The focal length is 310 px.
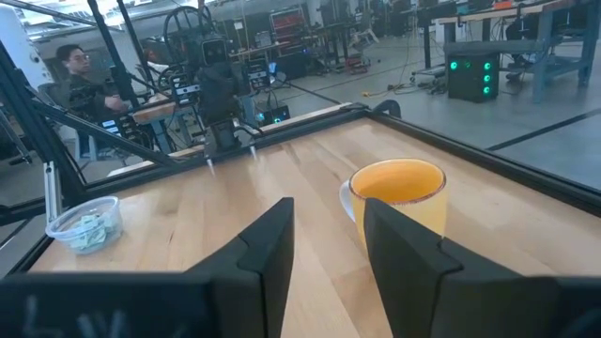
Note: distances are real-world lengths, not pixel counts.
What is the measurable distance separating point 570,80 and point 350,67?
2530 mm

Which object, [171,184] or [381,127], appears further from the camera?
[381,127]

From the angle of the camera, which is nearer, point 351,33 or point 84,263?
point 84,263

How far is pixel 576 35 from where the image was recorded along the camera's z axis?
270.7cm

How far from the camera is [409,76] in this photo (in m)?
3.970

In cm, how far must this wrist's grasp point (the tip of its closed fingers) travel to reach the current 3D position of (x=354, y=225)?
30.6

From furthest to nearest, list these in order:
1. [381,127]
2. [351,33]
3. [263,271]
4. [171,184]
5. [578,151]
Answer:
[351,33], [578,151], [381,127], [171,184], [263,271]

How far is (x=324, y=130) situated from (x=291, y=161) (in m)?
0.185

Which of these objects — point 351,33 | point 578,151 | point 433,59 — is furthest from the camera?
point 351,33

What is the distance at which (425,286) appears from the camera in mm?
64

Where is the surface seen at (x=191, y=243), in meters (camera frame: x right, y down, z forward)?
(-0.160, 0.108, 0.443)

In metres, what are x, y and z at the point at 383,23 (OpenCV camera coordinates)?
(1.185, -2.113, 4.403)

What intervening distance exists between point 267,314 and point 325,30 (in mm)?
4671

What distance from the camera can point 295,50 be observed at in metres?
4.269

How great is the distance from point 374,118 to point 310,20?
3.930 m

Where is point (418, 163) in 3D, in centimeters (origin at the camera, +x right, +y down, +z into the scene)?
(11.6, -0.5, 30.5)

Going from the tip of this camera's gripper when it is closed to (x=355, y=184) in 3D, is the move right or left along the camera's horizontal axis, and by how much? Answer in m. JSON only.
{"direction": "right", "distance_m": 0.042}

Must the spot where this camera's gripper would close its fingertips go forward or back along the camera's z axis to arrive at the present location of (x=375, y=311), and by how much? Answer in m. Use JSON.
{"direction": "forward", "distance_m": 0.172}

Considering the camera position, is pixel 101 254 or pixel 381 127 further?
pixel 381 127

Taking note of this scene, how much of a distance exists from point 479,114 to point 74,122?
10.350ft

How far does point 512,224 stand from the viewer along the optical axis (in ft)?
1.127

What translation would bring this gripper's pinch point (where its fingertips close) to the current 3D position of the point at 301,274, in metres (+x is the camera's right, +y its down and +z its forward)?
(-0.010, 0.099, 0.233)

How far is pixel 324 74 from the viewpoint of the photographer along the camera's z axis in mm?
4453

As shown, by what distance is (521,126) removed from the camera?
2.481 m

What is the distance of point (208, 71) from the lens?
1.845 ft

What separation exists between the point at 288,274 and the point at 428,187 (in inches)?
9.21

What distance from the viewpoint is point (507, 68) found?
3.206 m
